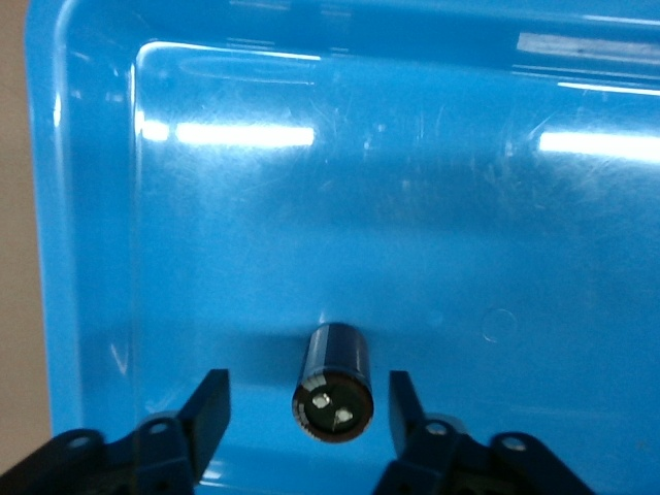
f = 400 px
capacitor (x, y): (x=332, y=383)
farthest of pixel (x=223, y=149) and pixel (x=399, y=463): pixel (x=223, y=149)
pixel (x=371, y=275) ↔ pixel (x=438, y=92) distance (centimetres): 8.3
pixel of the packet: No packet in this image.
